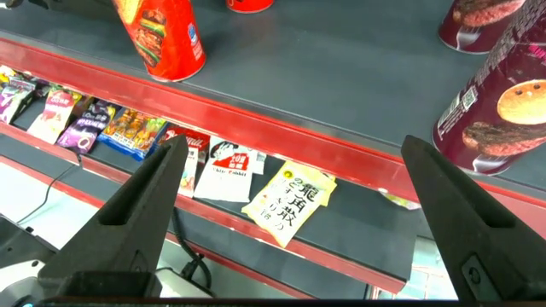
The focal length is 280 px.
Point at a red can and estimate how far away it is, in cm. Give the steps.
Position in the image: (158, 20)
Endpoints: (134, 43), (196, 26)
Span in pixels = √((196 - 134)² + (43 - 26)²) = 64 px
Physical span ≈ 6.0 cm
Distance = focal length · physical span / span in pixels = 280 · 6.0 / 64 = 26.2 cm
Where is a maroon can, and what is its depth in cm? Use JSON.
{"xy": [490, 127], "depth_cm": 18.8}
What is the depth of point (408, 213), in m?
0.632
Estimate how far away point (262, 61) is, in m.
0.313
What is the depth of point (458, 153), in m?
0.220
